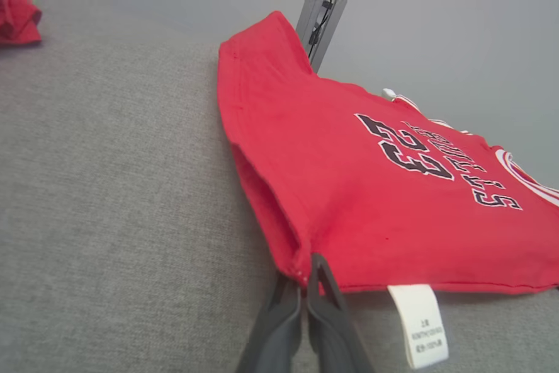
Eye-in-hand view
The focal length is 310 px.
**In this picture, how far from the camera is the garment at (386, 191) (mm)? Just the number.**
198

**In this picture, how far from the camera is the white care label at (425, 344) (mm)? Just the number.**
115

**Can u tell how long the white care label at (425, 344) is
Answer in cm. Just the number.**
3.0

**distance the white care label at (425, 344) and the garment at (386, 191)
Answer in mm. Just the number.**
105

